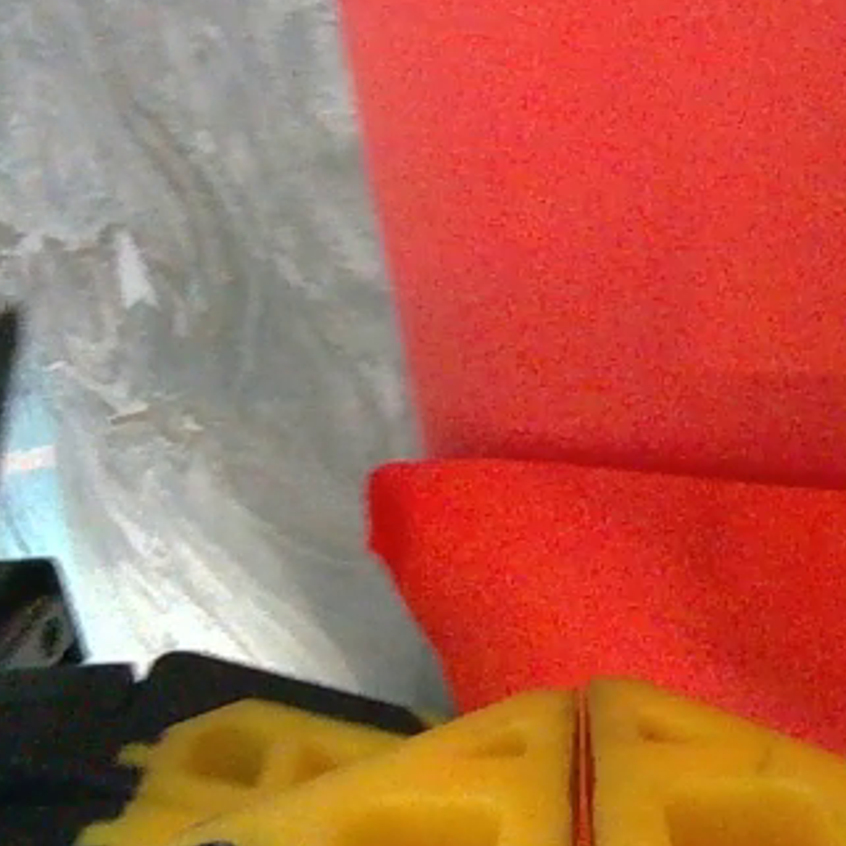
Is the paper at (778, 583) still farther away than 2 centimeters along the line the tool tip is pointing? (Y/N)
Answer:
N
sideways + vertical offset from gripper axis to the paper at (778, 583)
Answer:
right: 1.9 centimeters, up: 0.9 centimeters
